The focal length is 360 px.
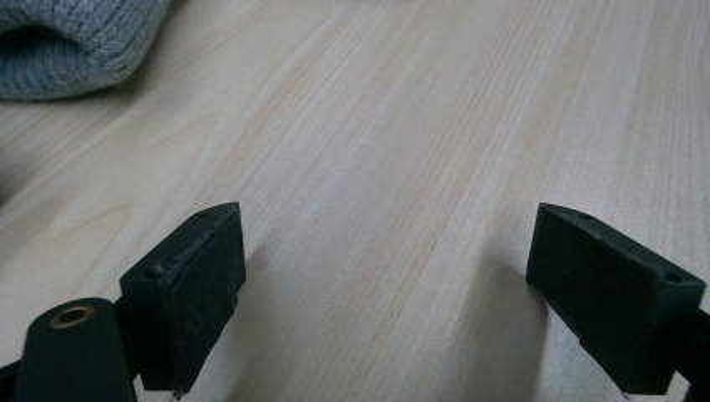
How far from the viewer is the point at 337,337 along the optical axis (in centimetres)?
9.7

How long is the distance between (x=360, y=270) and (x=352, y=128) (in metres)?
0.052

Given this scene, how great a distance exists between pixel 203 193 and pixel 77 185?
0.137ft

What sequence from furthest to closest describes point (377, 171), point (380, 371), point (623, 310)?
point (377, 171) > point (380, 371) > point (623, 310)

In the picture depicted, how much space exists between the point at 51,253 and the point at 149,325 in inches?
2.82

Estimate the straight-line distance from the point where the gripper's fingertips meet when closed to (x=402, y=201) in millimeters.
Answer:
9

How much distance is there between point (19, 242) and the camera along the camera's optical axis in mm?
108

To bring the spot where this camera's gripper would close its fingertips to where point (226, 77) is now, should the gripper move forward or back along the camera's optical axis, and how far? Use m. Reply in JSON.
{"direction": "forward", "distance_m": 0.027}

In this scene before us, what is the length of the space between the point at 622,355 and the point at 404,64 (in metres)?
0.118

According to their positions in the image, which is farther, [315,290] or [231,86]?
[231,86]

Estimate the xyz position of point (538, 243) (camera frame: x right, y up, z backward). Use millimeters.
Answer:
(44, -10, -88)

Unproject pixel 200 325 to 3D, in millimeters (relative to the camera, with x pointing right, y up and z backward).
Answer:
(-30, -24, -70)

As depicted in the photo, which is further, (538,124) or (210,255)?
(538,124)

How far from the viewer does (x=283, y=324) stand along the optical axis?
99 mm

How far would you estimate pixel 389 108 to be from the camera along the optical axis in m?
0.134

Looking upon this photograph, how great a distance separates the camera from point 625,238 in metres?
0.071

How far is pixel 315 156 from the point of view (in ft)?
0.405

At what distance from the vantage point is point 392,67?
143 mm

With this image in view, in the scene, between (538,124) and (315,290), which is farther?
(538,124)

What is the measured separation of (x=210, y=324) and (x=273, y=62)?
10.6cm

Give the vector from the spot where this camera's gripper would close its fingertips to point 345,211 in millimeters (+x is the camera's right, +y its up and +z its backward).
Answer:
(-13, 4, -1)

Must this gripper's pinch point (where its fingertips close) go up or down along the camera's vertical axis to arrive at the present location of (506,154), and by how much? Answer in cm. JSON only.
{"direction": "up", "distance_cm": 2.3}

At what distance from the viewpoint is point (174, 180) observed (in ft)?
0.389

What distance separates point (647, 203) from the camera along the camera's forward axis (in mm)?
117

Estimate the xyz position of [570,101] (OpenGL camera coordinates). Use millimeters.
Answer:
(81, 38, -137)

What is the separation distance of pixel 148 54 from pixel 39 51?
0.034 meters

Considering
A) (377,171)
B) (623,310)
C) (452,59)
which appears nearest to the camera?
(623,310)
